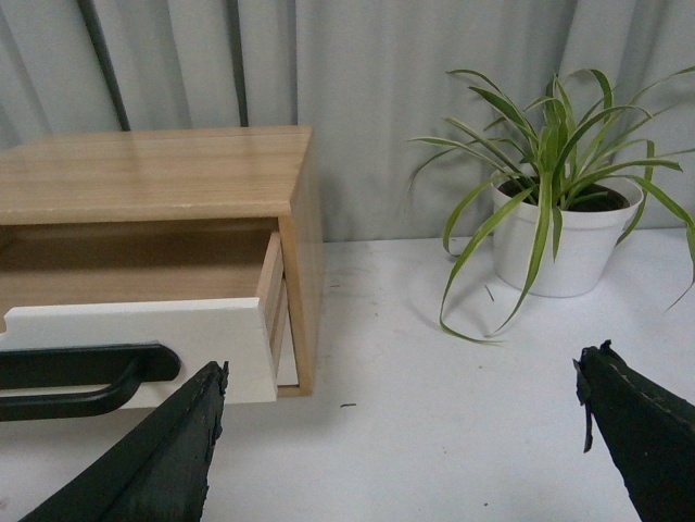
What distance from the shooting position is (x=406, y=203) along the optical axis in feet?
2.328

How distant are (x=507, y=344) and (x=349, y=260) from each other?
0.932 ft

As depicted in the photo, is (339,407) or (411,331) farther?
(411,331)

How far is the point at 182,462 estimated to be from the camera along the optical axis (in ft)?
0.262

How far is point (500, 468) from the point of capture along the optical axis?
374 mm

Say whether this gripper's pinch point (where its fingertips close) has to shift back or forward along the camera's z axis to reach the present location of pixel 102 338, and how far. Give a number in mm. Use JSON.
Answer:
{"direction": "forward", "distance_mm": 149}

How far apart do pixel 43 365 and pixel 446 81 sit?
1.842ft

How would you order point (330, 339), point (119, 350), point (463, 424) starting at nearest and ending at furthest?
point (119, 350) < point (463, 424) < point (330, 339)

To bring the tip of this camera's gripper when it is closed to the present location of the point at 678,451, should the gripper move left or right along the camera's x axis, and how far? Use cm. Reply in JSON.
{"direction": "right", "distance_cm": 4.8}

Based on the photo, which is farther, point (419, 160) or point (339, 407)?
point (419, 160)

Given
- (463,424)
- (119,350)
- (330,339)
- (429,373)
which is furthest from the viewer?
(330,339)

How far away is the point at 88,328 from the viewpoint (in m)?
0.245

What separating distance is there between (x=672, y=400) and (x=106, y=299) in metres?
0.403

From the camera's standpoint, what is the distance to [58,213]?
1.085 ft

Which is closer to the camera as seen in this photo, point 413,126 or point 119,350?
point 119,350

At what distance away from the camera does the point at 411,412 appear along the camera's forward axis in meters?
0.431

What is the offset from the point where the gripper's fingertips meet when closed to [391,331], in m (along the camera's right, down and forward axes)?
(0.047, 0.059, 0.443)

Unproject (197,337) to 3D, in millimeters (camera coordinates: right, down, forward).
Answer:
(-88, 41, 251)

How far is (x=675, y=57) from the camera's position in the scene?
0.559 m

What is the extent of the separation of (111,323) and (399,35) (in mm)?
500

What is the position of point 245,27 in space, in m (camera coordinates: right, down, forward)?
(-0.127, -0.297, 0.535)

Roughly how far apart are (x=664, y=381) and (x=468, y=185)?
37.3 centimetres

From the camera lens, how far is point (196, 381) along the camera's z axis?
9.0 centimetres

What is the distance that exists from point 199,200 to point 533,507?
14.20 inches

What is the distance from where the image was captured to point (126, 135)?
1.821 feet

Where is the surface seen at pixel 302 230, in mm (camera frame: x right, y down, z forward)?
(-41, -33, 392)

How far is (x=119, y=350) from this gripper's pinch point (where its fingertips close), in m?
0.206
